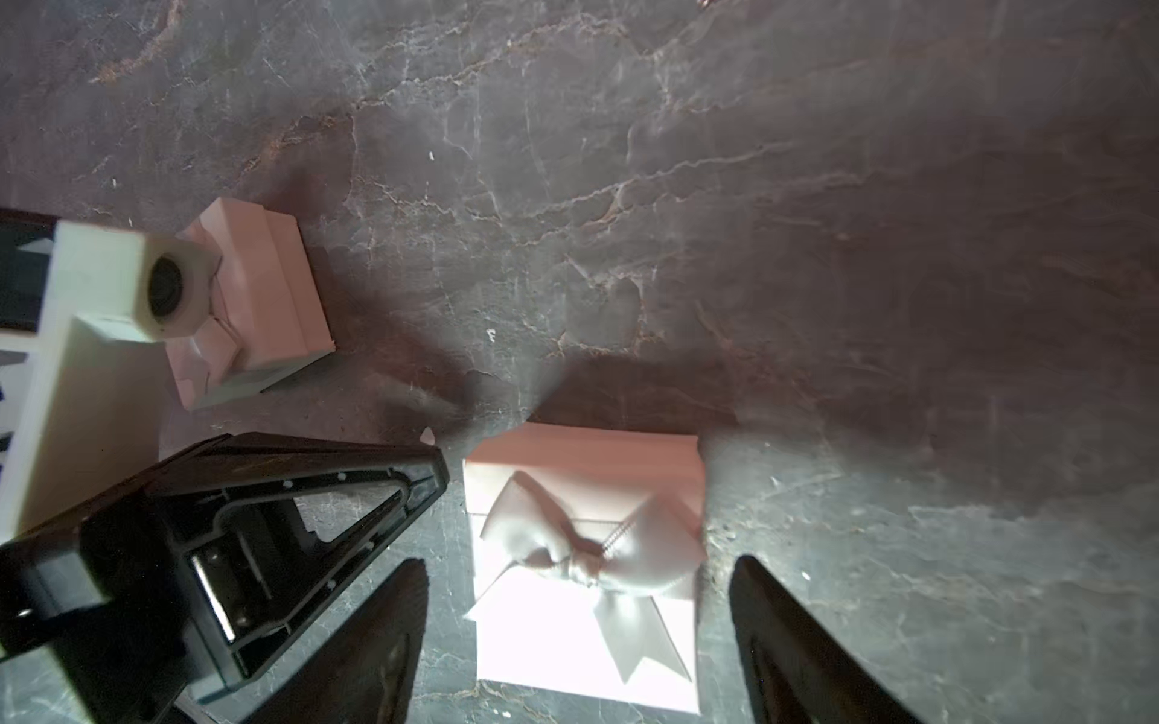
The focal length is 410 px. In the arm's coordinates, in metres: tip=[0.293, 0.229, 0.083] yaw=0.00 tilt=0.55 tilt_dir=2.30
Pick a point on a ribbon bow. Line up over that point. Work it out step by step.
Ribbon bow: pixel (649, 554)
Where the gripper would land: (607, 536)
Offset right in the picture ≈ 0.013 m
Offset up in the picture ≈ -0.002 m
Picture right, in the arm's axes = (cos(yaw), sin(yaw)) = (cos(0.00), sin(0.00)) = (1.000, 0.000)
Picture up, in the arm's axes = (-sin(yaw), cos(yaw)) = (0.000, 1.000)
Move = offset right * picture right + offset up * picture up = 0.013 * (1.000, 0.000) + (-0.002) * (0.000, 1.000) = (0.013, -0.002) m
Goal = tip + move = (0.293, 0.229) + (0.013, -0.002) = (0.306, 0.227) m
Distance to move = sqrt(0.013^2 + (-0.002)^2) = 0.013 m
Lined up already (within 0.02 m)? 0.013 < 0.02, so yes
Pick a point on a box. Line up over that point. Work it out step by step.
Box: pixel (601, 471)
Where the gripper would land: (607, 536)
Offset right in the picture ≈ -0.003 m
Offset up in the picture ≈ 0.016 m
Picture right, in the arm's axes = (cos(yaw), sin(yaw)) = (cos(0.00), sin(0.00)) = (1.000, 0.000)
Picture up, in the arm's axes = (-sin(yaw), cos(yaw)) = (0.000, 1.000)
Move = offset right * picture right + offset up * picture up = -0.003 * (1.000, 0.000) + 0.016 * (0.000, 1.000) = (-0.003, 0.016) m
Goal = tip + move = (0.293, 0.229) + (-0.003, 0.016) = (0.290, 0.245) m
Distance to move = sqrt((-0.003)^2 + 0.016^2) = 0.016 m
Lined up already (within 0.02 m)? 0.016 < 0.02, so yes
